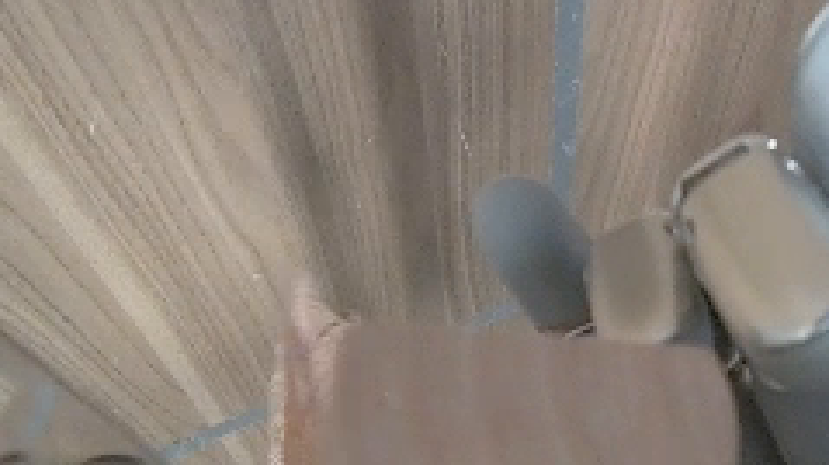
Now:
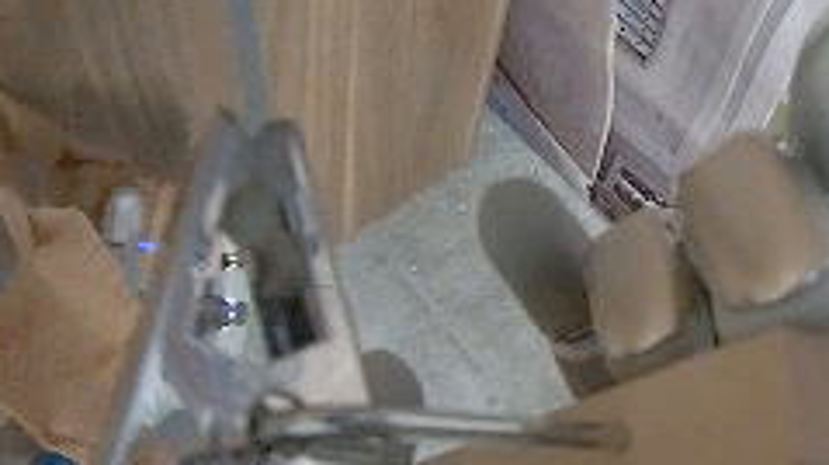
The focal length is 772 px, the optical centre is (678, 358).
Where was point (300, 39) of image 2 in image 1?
[601, 209]
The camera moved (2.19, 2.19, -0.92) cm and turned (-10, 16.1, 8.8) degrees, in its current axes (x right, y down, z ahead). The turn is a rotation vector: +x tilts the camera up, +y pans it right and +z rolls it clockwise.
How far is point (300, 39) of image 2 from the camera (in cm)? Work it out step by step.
In image 1: (601, 209)
Lens distortion: small, but non-square pixels can throw off triangulation
Estimated depth: about 53.6 cm
